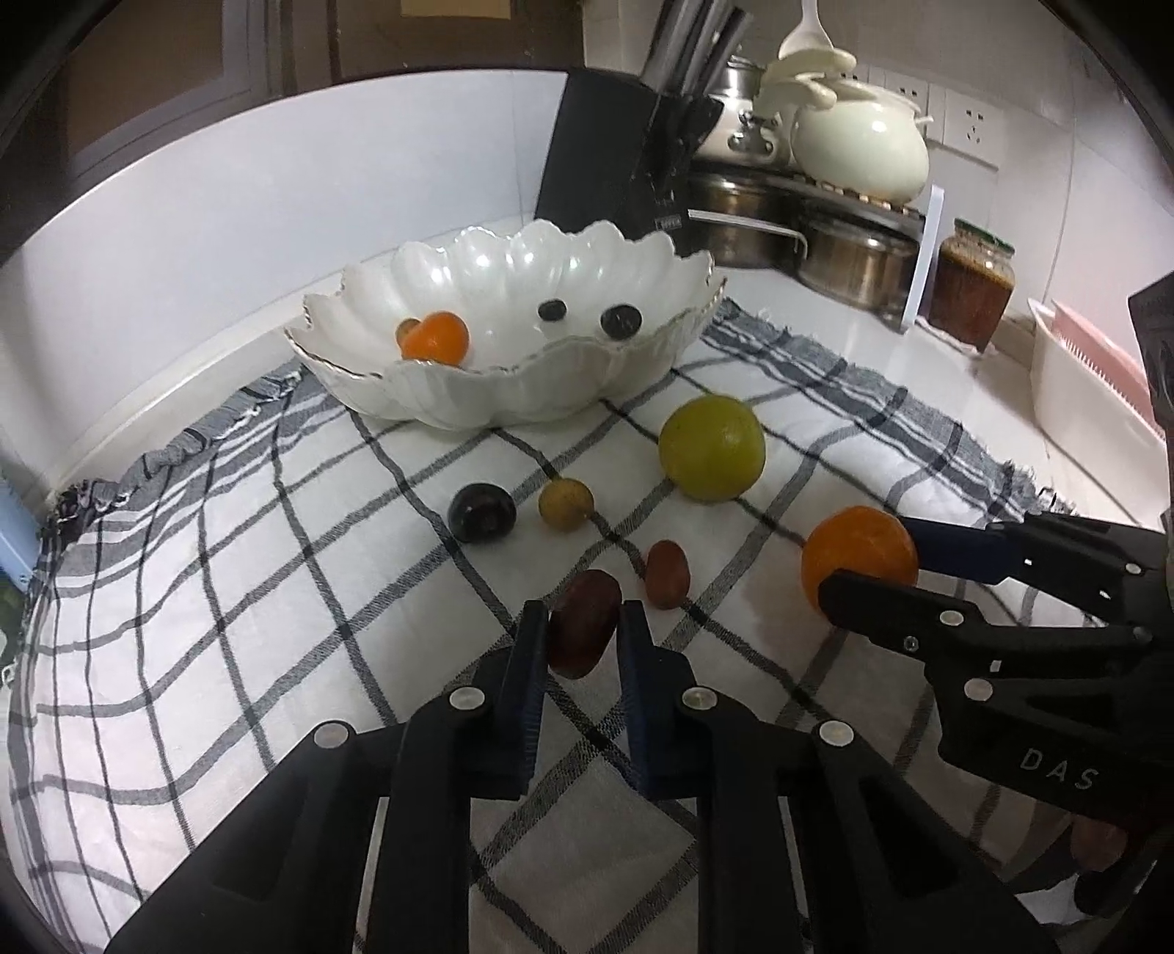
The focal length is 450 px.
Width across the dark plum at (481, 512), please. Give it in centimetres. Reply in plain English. To fit around the dark plum at (481, 512), the fingers should spread 2.9 cm.
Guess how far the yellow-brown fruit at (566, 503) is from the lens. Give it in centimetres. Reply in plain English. The distance from the camera to the yellow-brown fruit at (566, 503) is 18.8 cm.
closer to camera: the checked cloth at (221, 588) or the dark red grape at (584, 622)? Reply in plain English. For the checked cloth at (221, 588) versus the dark red grape at (584, 622), closer to the camera is the dark red grape.
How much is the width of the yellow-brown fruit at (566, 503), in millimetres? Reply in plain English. A gripper closing on the yellow-brown fruit at (566, 503) needs an opening of about 24 mm.
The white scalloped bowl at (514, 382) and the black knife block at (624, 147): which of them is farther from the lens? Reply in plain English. Between the white scalloped bowl at (514, 382) and the black knife block at (624, 147), the object deeper in the scene is the black knife block.
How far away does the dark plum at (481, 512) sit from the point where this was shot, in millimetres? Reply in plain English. The dark plum at (481, 512) appears at a camera distance of 182 mm.
